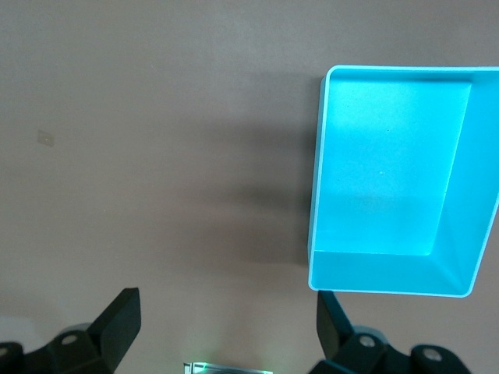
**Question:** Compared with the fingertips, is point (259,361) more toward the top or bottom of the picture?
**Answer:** Point (259,361) is nearer the bottom of the picture than the fingertips.

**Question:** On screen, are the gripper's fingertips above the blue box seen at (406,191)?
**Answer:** No.

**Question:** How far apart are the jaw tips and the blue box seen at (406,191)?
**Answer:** The gap is 43.4 cm.

